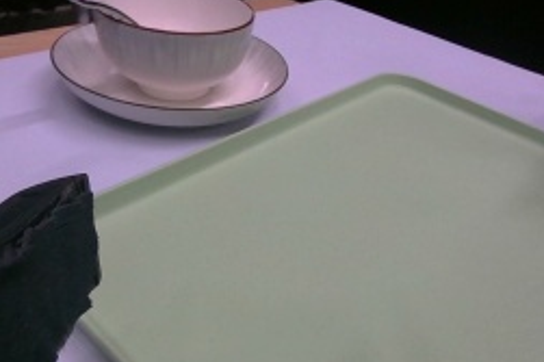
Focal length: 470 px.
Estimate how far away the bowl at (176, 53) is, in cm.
31.5
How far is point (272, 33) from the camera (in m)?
0.54
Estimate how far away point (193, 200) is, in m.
0.27
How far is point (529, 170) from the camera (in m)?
0.37
